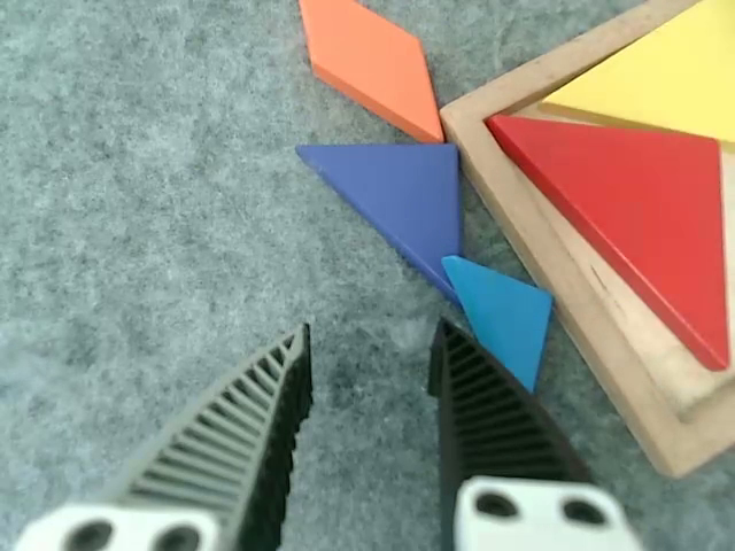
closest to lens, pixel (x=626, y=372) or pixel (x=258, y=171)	pixel (x=626, y=372)
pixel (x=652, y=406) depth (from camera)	134 mm
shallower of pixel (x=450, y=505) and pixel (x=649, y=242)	pixel (x=450, y=505)
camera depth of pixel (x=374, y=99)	155 mm
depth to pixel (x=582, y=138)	148 mm
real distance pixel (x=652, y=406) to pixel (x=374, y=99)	114 mm
